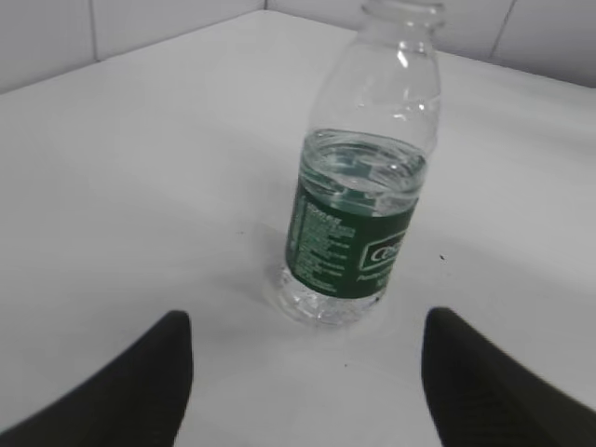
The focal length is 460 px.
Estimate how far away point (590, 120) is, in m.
0.546
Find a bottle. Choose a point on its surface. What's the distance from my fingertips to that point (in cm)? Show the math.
Where the fingertips would meet: pixel (308, 343), depth ≈ 12.0 cm
Bottle: pixel (363, 214), depth ≈ 19.9 cm
Ahead = object depth - fingertip depth = 19.9 - 12.0 = 7.9 cm
Right of the fingertips ≈ 2.6 cm
Down from the fingertips ≈ -3.3 cm
Straight-line distance = sqrt(ahead^2 + right^2 + down^2) = sqrt(7.9^2 + 2.6^2 + (-3.3)^2) = 8.9 cm
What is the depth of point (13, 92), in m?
0.412
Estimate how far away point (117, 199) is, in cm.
30.4
